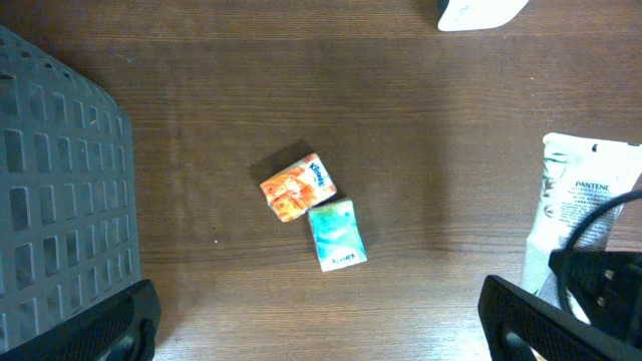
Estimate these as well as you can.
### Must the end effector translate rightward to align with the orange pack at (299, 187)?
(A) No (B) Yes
A

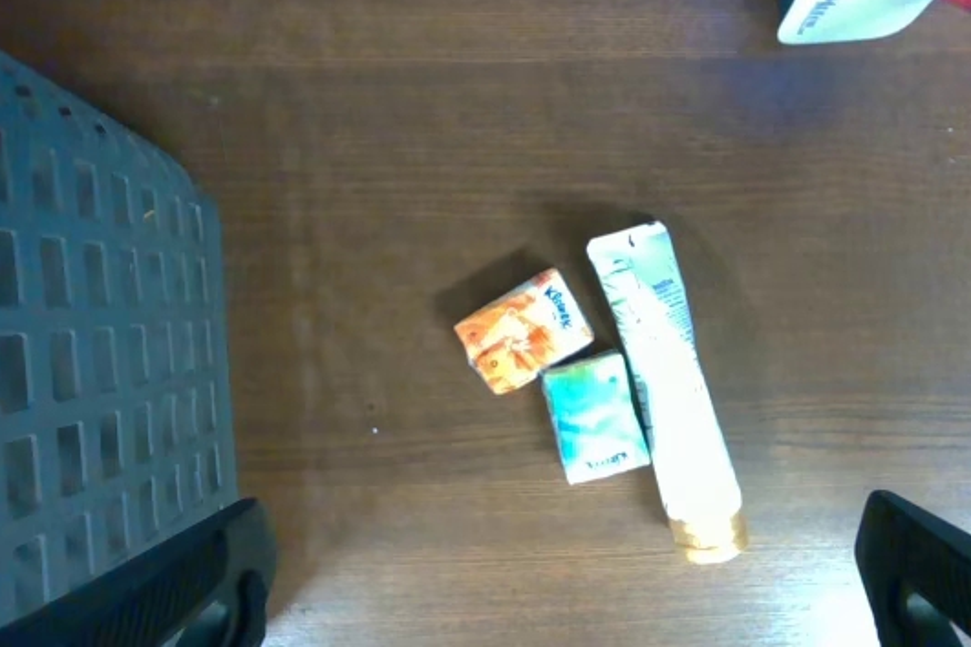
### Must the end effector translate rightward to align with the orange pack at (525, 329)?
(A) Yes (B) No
B

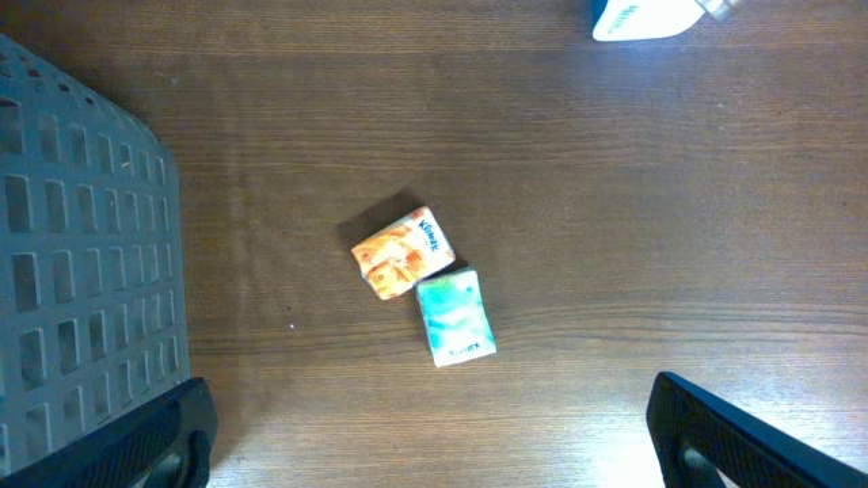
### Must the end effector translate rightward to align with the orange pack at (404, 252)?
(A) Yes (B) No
B

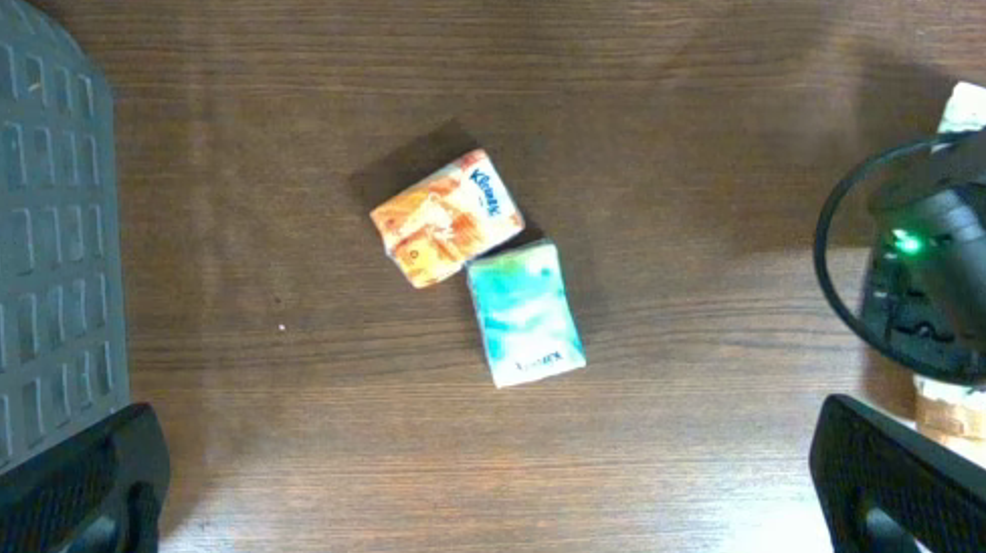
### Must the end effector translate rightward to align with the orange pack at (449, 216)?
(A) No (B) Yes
A

